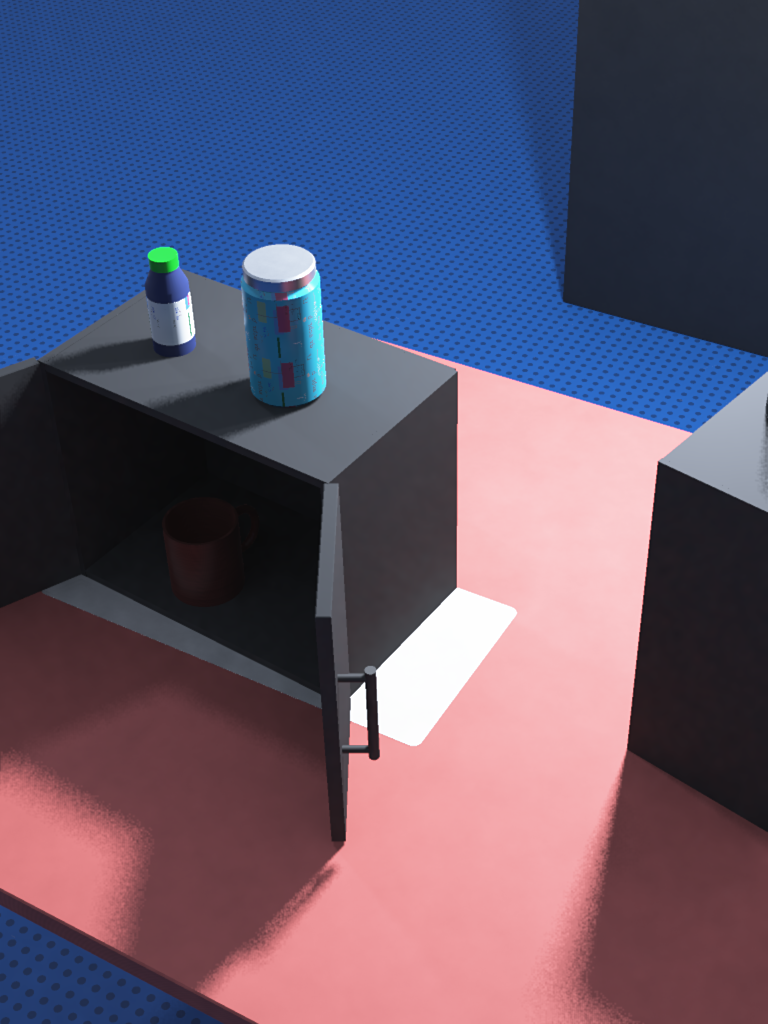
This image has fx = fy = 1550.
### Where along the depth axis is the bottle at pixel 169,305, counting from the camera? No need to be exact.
Around 5 ft.

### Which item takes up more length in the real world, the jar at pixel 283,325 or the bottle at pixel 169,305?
The jar is bigger.

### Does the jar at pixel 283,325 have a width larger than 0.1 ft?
yes

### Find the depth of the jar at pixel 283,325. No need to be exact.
About 5 ft.

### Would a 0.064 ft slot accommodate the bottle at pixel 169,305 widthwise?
no

